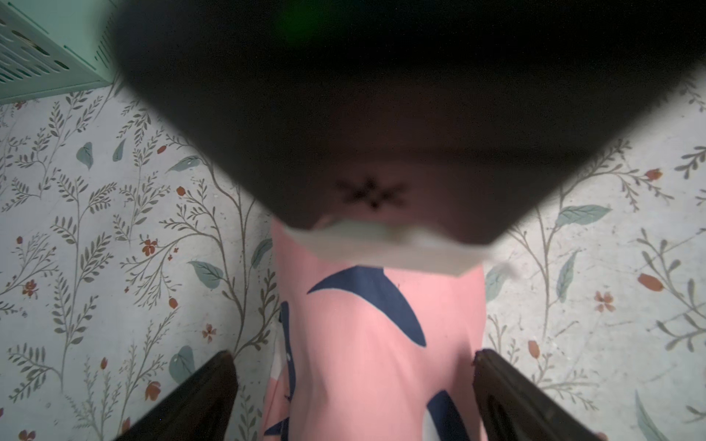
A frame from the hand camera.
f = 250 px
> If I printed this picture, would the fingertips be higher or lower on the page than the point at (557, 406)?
Higher.
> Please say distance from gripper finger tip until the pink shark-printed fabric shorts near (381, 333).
1.4 cm.
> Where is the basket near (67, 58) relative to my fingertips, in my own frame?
Left: 27.4 cm, up: 11.0 cm and forward: 21.5 cm.
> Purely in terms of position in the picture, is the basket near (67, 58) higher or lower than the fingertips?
Higher.
